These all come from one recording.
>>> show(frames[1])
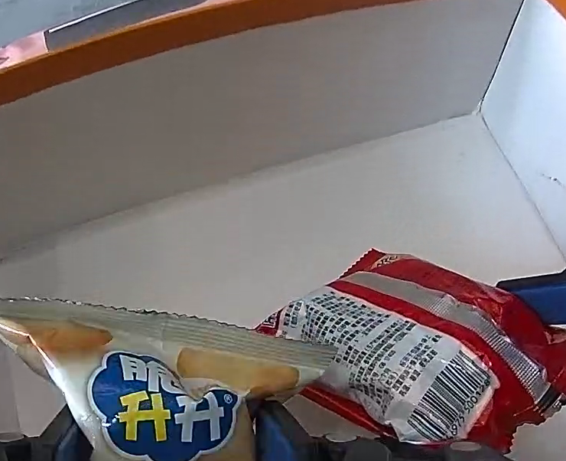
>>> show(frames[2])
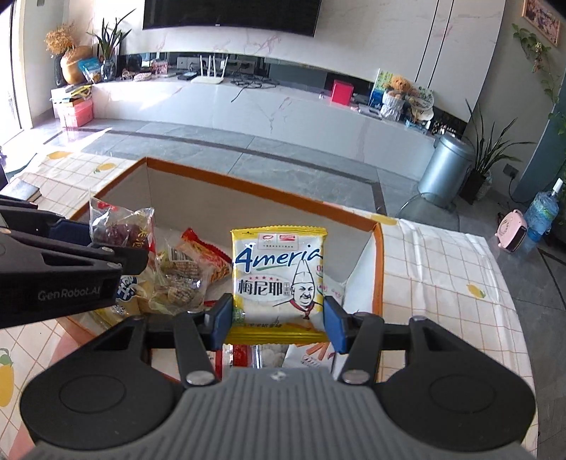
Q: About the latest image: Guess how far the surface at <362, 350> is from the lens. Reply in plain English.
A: Approximately 2.7 inches.
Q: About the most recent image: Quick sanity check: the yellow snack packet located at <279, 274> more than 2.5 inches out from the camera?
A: Yes.
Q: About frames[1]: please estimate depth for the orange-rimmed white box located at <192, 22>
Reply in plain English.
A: It's about 7.4 inches away.
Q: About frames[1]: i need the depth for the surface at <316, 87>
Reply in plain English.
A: Looks like 9.7 inches.
